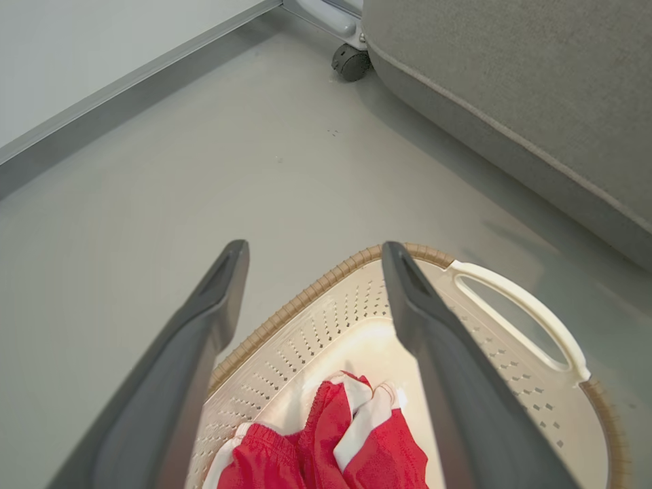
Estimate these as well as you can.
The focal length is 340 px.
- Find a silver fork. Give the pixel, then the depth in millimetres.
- I can't find the silver fork in this picture.
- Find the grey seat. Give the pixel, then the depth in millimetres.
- 551,89, 297 millimetres
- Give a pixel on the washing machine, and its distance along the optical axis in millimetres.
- I can't find the washing machine in this picture.
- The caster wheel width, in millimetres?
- Just about 62 millimetres.
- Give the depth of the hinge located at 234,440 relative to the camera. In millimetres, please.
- I can't answer that: there isn't a hinge in the photo.
